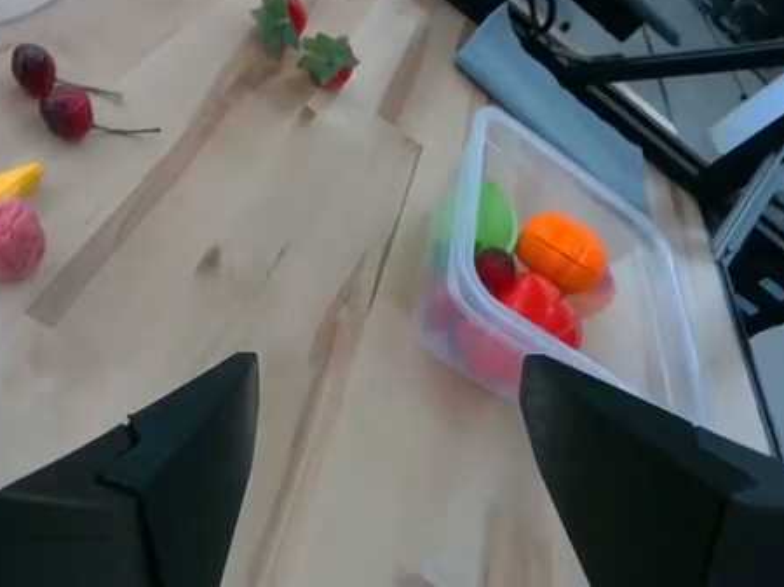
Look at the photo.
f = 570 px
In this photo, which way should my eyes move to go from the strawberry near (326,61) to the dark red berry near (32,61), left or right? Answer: left
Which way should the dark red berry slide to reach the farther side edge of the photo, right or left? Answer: right
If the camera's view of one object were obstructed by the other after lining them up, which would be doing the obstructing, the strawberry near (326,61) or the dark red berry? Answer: the dark red berry
